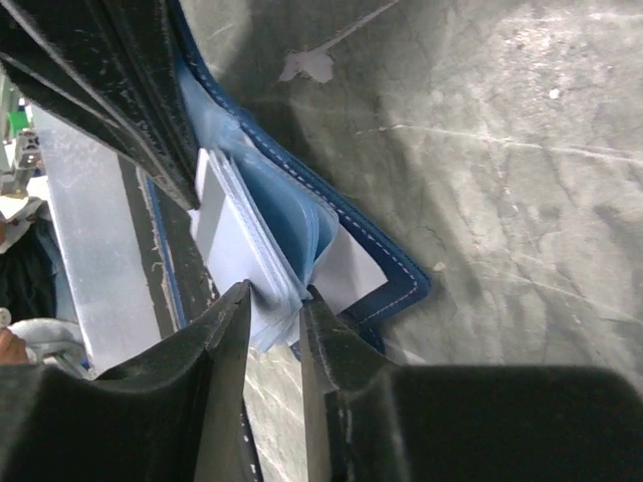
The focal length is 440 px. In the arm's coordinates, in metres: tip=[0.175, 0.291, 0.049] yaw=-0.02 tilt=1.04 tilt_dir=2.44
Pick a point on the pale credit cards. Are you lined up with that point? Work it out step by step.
Pale credit cards: at (242, 236)
Spot straight below the gripper: (352, 269)
Error right in the image: about -0.002 m
Error up in the image: about 0.022 m
Image right, in the arm's axes = (cos(yaw), sin(yaw)) = (cos(-0.02), sin(-0.02)) = (1.000, -0.020)
Image up, in the arm's axes = (-sin(yaw), cos(yaw)) = (0.020, 1.000)
Move = error right * image right + error up * image up = -0.002 * (1.000, -0.020) + 0.022 * (0.020, 1.000) = (-0.002, 0.022) m
Goal = tip + move = (0.175, 0.291) + (-0.002, 0.022) = (0.173, 0.313) m
Distance to move = sqrt((-0.002)^2 + 0.022^2) = 0.022 m
Lined up (within 0.02 m)? 0.022 >= 0.02, so no
